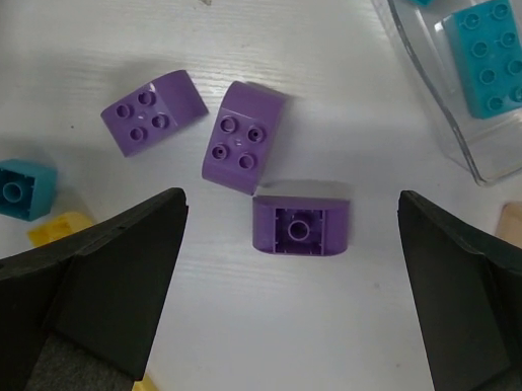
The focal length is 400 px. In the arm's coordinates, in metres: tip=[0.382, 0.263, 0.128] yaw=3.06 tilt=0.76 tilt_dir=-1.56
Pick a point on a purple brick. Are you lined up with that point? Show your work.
Purple brick: at (167, 104)
Going straight down, the gripper lands at: (313, 157)
Gap right in the image ≈ -0.086 m
Gap up in the image ≈ 0.033 m
Image right, in the arm's axes = (cos(yaw), sin(yaw)) = (cos(3.06), sin(3.06)) = (-0.997, 0.082)
Image up, in the arm's axes = (-sin(yaw), cos(yaw)) = (-0.082, -0.997)
Move = gap right × image right + gap up × image up = -0.086 × (-0.997, 0.082) + 0.033 × (-0.082, -0.997) = (0.083, -0.040) m
New position = tip + move = (0.382, 0.263) + (0.083, -0.040) = (0.465, 0.223) m
Length of the move = √(0.083² + (-0.040)²) = 0.092 m
Lined up (within 0.02 m)? 0.092 ≥ 0.02, so no
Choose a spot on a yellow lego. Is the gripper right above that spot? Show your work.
Yellow lego: at (70, 222)
Going straight down, the gripper lands at: (313, 157)
Gap right in the image ≈ -0.153 m
Gap up in the image ≈ -0.042 m
Image right, in the arm's axes = (cos(yaw), sin(yaw)) = (cos(3.06), sin(3.06)) = (-0.997, 0.082)
Image up, in the arm's axes = (-sin(yaw), cos(yaw)) = (-0.082, -0.997)
Move = gap right × image right + gap up × image up = -0.153 × (-0.997, 0.082) + (-0.042) × (-0.082, -0.997) = (0.156, 0.029) m
New position = tip + move = (0.382, 0.263) + (0.156, 0.029) = (0.538, 0.292) m
Length of the move = √(0.156² + 0.029²) = 0.159 m
Lined up (within 0.02 m)? 0.159 ≥ 0.02, so no
